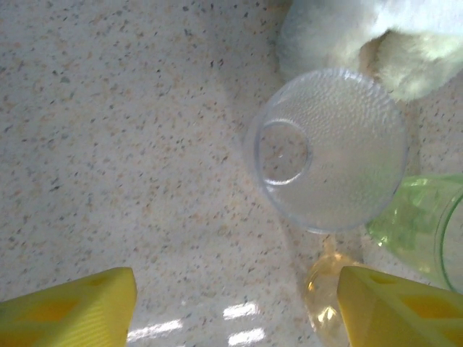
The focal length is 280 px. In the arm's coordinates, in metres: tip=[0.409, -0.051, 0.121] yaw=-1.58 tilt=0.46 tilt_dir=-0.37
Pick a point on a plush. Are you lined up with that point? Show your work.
Plush: at (410, 52)
Where the gripper would land: (209, 220)
Offset right in the picture ≈ 0.127 m
Offset up in the picture ≈ 0.110 m
Picture right, in the arm's axes = (cos(yaw), sin(yaw)) = (cos(-1.58), sin(-1.58)) = (-0.009, -1.000)
Picture up, in the arm's axes = (-sin(yaw), cos(yaw)) = (1.000, -0.009)
Move = offset right * picture right + offset up * picture up = 0.127 * (-0.009, -1.000) + 0.110 * (1.000, -0.009) = (0.109, -0.128) m
Goal = tip + move = (0.409, -0.051) + (0.109, -0.128) = (0.518, -0.179) m
Distance to move = sqrt(0.109^2 + (-0.128)^2) = 0.168 m
Lined up (within 0.02 m)? 0.168 >= 0.02, so no
